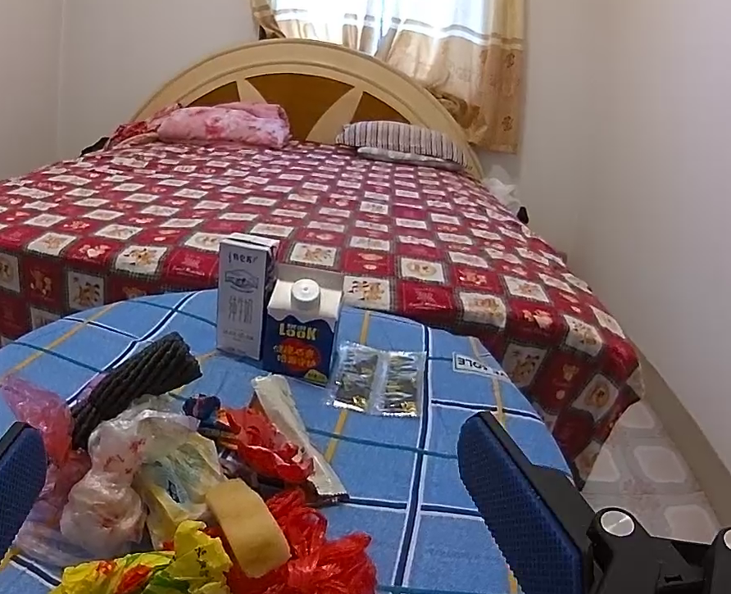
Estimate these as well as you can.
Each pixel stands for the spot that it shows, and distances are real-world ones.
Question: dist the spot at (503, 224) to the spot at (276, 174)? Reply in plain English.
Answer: Straight-line distance, the spot at (503, 224) to the spot at (276, 174): 77 cm.

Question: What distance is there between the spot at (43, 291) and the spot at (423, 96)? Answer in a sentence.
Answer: The 3D distance between the spot at (43, 291) and the spot at (423, 96) comes to 222 cm.

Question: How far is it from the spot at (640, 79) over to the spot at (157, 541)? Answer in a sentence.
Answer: The distance separating the spot at (640, 79) and the spot at (157, 541) is roughly 252 cm.

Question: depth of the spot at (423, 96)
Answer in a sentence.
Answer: The z-distance from the camera to the spot at (423, 96) is 253 cm.

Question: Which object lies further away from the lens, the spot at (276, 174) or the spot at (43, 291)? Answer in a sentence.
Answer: Checking the spot at (276, 174) against the spot at (43, 291), the farther from the camera turns out to be the spot at (276, 174).

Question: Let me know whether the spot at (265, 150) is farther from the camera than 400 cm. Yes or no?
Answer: No

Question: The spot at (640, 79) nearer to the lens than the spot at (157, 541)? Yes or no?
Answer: No

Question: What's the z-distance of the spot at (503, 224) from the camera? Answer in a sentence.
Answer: The depth at the spot at (503, 224) is 142 cm.

